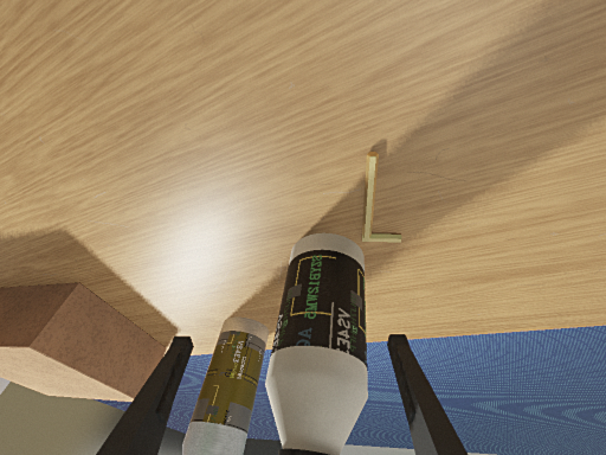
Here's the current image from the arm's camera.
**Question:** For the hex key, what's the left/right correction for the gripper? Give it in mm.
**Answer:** right: 45 mm

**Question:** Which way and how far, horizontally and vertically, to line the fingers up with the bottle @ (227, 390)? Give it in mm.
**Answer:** left: 60 mm, down: 138 mm

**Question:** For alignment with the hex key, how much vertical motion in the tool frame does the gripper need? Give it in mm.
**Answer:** up: 40 mm

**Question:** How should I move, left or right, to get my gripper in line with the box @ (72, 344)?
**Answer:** left

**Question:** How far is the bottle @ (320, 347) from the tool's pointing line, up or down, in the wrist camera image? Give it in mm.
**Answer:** down: 9 mm

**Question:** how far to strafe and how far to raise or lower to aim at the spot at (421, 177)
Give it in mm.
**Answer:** right: 71 mm, up: 58 mm

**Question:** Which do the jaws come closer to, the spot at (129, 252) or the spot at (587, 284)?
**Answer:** the spot at (129, 252)

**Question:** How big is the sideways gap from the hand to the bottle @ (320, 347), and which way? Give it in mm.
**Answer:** right: 15 mm

